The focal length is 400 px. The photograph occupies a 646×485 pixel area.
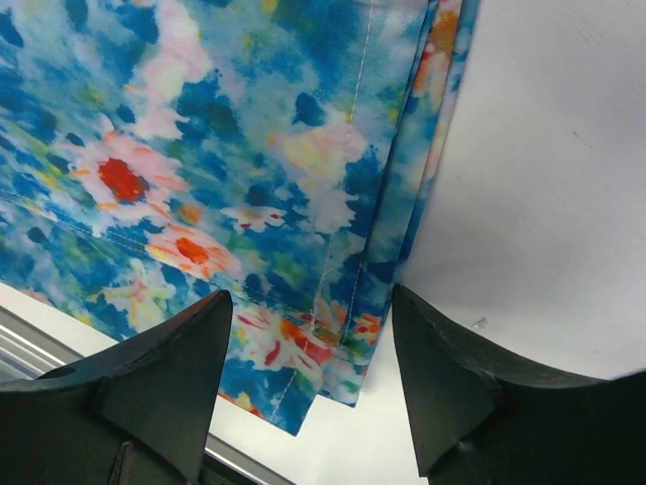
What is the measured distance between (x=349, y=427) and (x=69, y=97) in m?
0.214

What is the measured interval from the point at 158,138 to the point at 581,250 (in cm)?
13.6

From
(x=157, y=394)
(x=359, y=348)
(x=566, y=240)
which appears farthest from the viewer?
(x=359, y=348)

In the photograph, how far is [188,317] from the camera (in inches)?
4.37

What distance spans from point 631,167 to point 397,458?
0.208 m

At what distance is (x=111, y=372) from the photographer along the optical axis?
74 millimetres

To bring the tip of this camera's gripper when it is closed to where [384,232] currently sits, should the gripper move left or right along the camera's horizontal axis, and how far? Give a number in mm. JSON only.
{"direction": "right", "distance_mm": 24}

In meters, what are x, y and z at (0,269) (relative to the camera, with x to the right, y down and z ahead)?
(-0.162, 0.012, 0.197)

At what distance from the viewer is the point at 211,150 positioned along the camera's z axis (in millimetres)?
126

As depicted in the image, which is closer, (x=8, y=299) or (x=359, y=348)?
(x=359, y=348)

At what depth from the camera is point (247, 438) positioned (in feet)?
0.983

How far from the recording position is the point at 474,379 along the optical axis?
0.068 metres

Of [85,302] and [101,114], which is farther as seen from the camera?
[85,302]

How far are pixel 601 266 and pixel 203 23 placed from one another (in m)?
0.133

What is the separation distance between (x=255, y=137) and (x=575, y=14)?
8.4 centimetres

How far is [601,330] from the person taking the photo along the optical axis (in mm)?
133

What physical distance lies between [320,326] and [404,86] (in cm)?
9.4

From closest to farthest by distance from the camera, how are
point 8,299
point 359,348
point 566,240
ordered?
point 566,240 → point 359,348 → point 8,299

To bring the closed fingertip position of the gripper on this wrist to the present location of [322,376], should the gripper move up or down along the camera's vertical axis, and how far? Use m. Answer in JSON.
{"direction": "down", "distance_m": 0.037}

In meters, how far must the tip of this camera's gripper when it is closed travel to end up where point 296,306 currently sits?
0.010

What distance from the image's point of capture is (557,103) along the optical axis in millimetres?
95

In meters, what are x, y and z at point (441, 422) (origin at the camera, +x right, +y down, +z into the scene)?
(0.026, 0.039, 0.087)

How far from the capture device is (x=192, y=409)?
0.345ft

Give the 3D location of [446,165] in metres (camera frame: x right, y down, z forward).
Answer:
(0.035, -0.023, 0.114)

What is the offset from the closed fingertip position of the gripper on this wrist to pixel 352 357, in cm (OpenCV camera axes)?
(1.7, 2.6, 1.4)

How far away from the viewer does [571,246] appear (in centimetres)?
11.7

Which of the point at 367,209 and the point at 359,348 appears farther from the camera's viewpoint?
the point at 359,348
